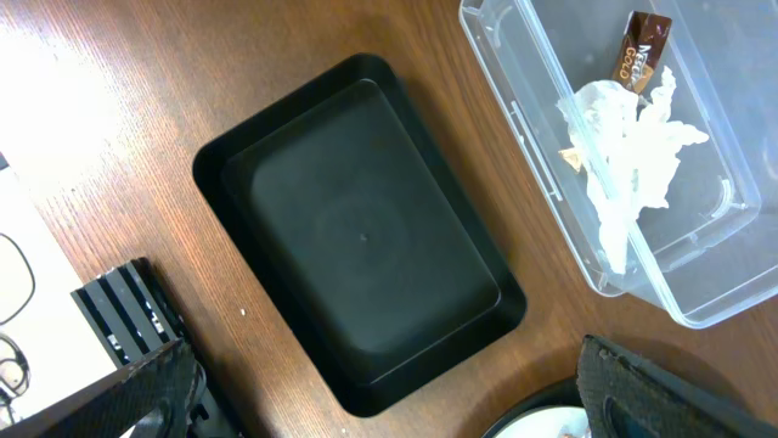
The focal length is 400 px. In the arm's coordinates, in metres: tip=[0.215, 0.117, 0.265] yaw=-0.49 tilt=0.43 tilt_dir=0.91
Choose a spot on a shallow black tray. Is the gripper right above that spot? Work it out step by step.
Shallow black tray: at (328, 184)
Going straight down, the gripper lands at: (367, 246)
Gap right in the picture ≈ -0.036 m
Gap up in the picture ≈ 0.058 m
Picture right, in the arm's axes = (cos(yaw), sin(yaw)) = (cos(-0.49), sin(-0.49)) = (0.882, -0.471)
Picture up, in the arm's axes = (-sin(yaw), cos(yaw)) = (0.471, 0.882)
Move = gap right * picture right + gap up * picture up = -0.036 * (0.882, -0.471) + 0.058 * (0.471, 0.882) = (-0.004, 0.068) m
Goal = tip + move = (0.215, 0.117) + (-0.004, 0.068) = (0.211, 0.185) m
Distance to move = sqrt((-0.004)^2 + 0.068^2) = 0.068 m
Lined up (within 0.02 m)? 0.068 >= 0.02, so no
